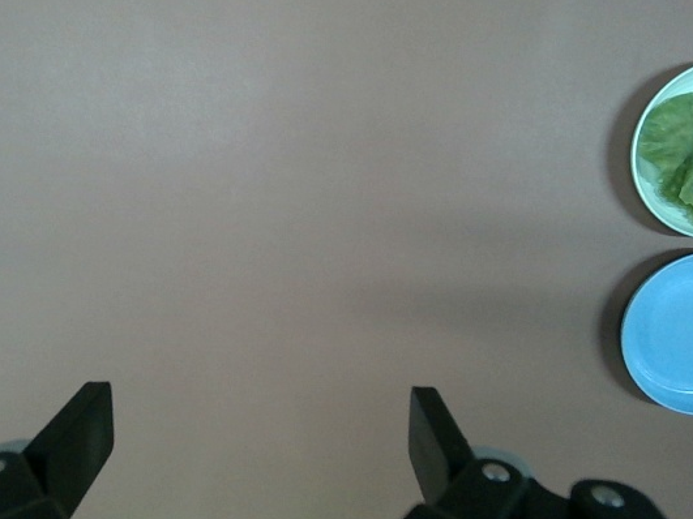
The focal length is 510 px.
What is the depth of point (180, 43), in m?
0.586
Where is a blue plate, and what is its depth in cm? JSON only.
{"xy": [664, 321], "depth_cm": 59.7}
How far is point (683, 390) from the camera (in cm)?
60.7
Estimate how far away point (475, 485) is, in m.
0.101
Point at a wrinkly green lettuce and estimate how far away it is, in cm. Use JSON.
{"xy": [674, 134], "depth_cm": 56.5}
